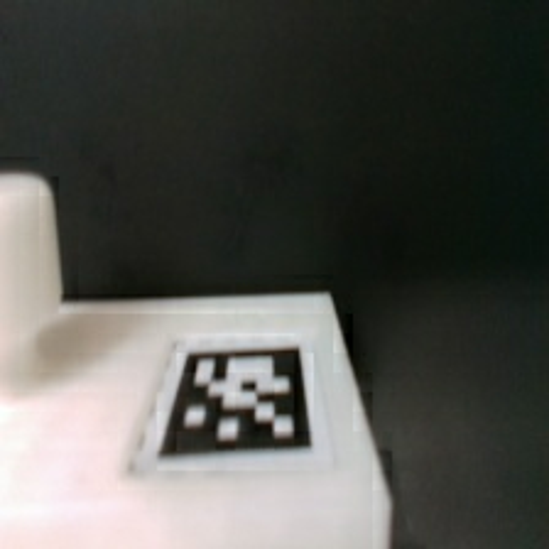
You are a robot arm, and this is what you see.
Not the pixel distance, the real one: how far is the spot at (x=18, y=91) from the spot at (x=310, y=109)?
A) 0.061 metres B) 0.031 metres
A) 0.061 metres
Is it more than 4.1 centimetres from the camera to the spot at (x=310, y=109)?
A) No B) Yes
B) Yes
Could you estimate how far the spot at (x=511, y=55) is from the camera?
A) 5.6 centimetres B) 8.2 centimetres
B) 8.2 centimetres
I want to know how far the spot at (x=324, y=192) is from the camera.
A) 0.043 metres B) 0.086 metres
B) 0.086 metres
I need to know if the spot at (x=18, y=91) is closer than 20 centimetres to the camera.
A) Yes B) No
A) Yes
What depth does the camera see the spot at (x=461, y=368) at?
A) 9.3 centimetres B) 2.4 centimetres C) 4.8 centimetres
A) 9.3 centimetres
